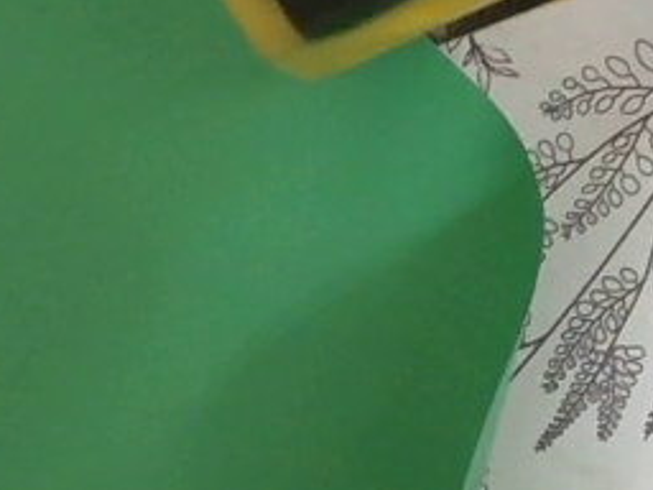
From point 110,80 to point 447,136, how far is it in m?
0.043

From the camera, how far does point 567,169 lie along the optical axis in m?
0.126

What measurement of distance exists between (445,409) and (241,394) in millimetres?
26

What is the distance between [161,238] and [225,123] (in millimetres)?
17

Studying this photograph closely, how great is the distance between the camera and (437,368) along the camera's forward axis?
12.6 cm

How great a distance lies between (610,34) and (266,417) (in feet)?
0.217

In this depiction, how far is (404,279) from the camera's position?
12.7 centimetres

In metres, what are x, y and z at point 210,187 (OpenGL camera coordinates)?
(-0.014, 0.007, -0.129)

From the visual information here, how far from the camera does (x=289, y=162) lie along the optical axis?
12.8 cm

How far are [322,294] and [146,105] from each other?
1.28 inches

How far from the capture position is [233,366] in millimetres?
129

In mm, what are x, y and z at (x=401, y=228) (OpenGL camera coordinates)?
(10, 2, -127)

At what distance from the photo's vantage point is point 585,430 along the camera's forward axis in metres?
0.124

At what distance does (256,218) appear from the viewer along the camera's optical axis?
12.8cm

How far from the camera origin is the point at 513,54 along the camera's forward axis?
0.420 ft

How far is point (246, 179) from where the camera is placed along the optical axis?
0.128m

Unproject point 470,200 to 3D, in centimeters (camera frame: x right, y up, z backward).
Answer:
(1.9, 0.6, -12.7)
